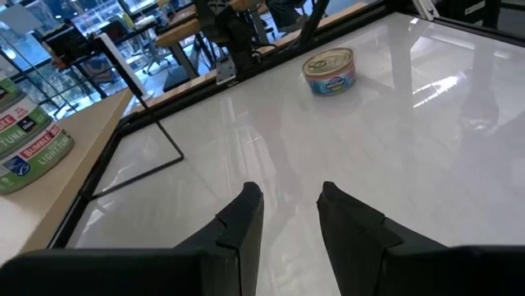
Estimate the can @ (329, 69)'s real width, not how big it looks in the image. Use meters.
It's about 0.077 m across.

